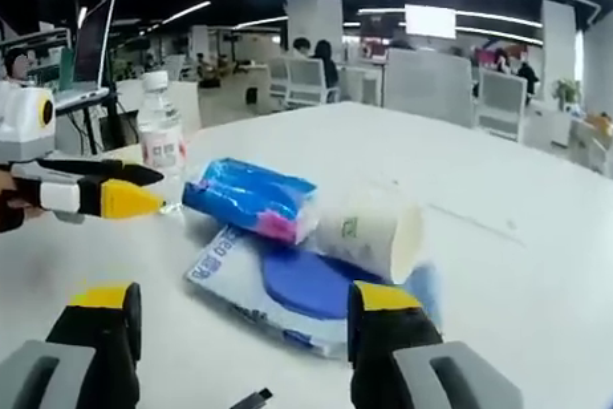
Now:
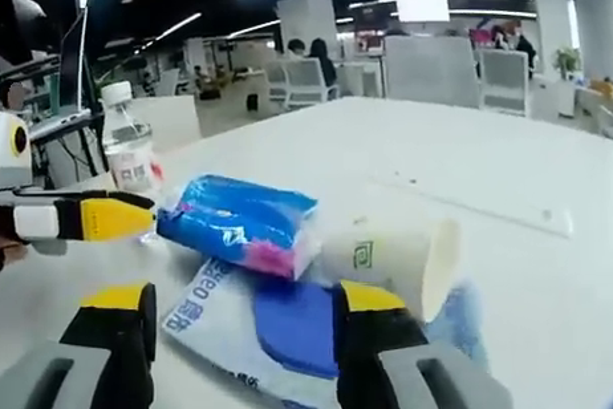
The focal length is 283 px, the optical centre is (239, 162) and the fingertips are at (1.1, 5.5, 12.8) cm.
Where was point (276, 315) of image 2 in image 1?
[280, 270]
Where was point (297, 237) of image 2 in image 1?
[300, 213]
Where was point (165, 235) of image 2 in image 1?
[189, 205]
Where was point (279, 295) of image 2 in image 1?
[282, 256]
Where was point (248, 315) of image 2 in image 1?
[257, 269]
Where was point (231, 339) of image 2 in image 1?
[243, 286]
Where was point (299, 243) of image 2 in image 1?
[301, 218]
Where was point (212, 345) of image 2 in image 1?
[229, 290]
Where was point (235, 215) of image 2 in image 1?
[249, 192]
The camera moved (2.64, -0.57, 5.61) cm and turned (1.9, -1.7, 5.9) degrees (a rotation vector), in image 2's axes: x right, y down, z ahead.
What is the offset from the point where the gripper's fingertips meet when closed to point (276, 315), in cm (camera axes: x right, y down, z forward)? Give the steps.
Match in image 1: (280, 270)
Lens distortion: too large to triangulate
Depth by eye ≈ 16.6 cm
Right of the camera ≈ 2.5 cm
Down from the camera ≈ 10.1 cm
Offset = (right, down, depth) - fingertips = (2.5, 10.1, 16.6) - (1.1, 5.5, 12.8) = (1.4, 4.6, 3.8) cm
Between the fingers? no
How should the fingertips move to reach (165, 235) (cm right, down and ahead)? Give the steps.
Match in image 1: (189, 205)
Lens distortion: too large to triangulate
Depth by eye ≈ 23.8 cm
Right of the camera ≈ -6.5 cm
Down from the camera ≈ 6.5 cm
Offset = (right, down, depth) - fingertips = (-6.5, 6.5, 23.8) - (1.1, 5.5, 12.8) = (-7.6, 1.0, 11.0) cm
Between the fingers? no
